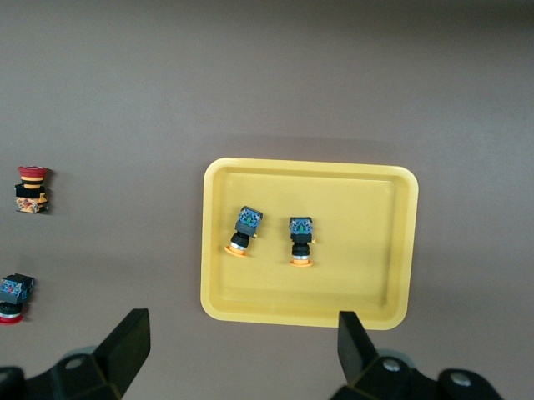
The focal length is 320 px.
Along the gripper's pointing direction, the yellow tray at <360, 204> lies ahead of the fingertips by 36.7 centimeters.
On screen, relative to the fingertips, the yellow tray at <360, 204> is higher.
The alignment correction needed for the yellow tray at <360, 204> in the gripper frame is 16.4 centimeters right and 1.2 centimeters up.
